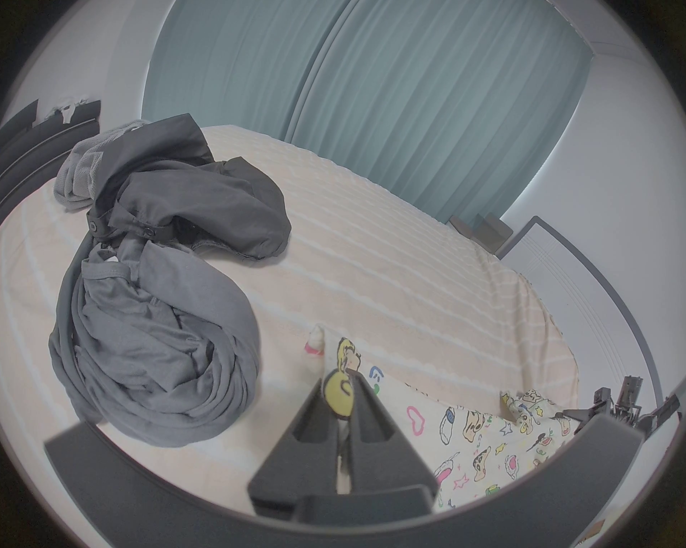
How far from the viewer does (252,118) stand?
38.49 inches

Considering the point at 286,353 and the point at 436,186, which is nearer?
the point at 286,353

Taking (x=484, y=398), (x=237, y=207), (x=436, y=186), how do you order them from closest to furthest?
(x=237, y=207) → (x=484, y=398) → (x=436, y=186)

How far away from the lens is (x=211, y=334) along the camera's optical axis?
121mm

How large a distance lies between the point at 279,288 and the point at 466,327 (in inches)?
15.19

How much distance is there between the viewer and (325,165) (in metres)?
0.77

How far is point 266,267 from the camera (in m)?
0.25

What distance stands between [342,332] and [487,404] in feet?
0.94

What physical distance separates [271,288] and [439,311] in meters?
0.32

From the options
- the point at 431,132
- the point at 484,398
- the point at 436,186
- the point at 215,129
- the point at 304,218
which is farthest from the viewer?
the point at 436,186

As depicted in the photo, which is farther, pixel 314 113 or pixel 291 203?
pixel 314 113

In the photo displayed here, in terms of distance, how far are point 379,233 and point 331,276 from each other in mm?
258

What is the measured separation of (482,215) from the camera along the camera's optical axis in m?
1.31

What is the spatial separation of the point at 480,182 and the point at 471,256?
2.741ft

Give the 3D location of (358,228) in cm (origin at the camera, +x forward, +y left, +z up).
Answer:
(45.4, -3.8, 11.3)

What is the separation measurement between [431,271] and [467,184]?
1.19 meters

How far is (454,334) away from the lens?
0.32m

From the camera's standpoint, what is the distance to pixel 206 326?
125 millimetres

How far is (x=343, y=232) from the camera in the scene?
15.87 inches

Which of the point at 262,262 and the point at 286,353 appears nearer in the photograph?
the point at 286,353

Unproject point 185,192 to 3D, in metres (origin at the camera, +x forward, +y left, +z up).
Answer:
(0.155, 0.171, 0.088)

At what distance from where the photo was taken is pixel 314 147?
3.642 feet

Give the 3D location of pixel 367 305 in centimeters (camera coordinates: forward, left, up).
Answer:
(28.0, -3.8, -4.8)
